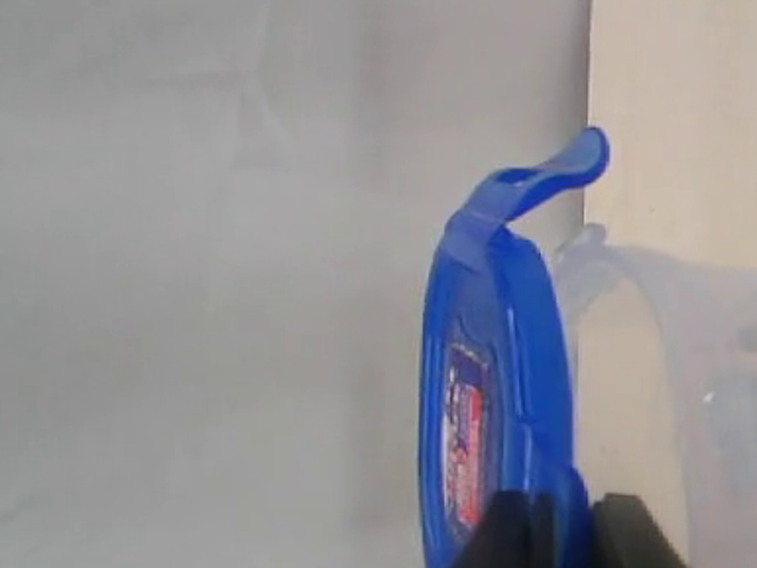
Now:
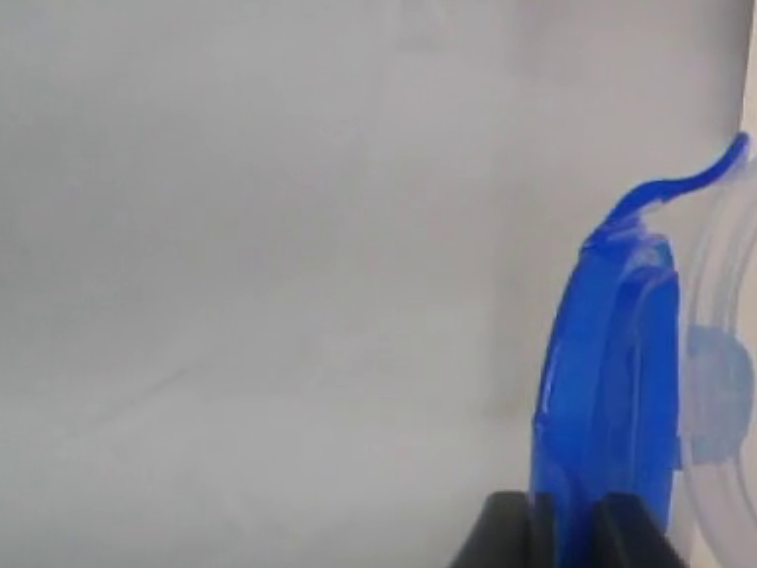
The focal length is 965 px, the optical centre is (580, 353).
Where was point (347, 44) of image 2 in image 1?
[184, 167]
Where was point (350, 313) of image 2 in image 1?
[200, 434]
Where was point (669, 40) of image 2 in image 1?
[508, 149]
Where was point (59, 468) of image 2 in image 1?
out of view
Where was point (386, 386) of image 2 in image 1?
[241, 505]
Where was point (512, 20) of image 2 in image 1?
[352, 137]
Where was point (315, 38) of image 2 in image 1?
[151, 163]
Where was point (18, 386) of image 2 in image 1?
out of view
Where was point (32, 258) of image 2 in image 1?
out of view
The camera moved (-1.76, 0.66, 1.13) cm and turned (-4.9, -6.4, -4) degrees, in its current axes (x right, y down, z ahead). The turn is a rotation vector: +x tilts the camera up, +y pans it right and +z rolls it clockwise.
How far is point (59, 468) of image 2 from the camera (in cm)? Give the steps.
In image 1: out of view, so can't triangulate
Depth ≈ 44.0 cm
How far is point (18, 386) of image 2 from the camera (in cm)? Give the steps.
In image 1: out of view, so can't triangulate
Depth ≈ 43.4 cm
